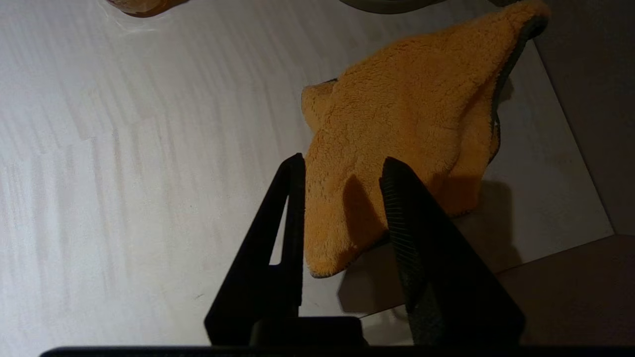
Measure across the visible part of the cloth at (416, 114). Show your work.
True span ≈ 12.7 cm
Opposite edges: (385, 47), (463, 213)
Span in the image = √((463 − 385)² + (213 − 47)²) = 183 px
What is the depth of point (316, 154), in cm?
20.2
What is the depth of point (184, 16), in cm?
27.1
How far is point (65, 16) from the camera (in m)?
0.28
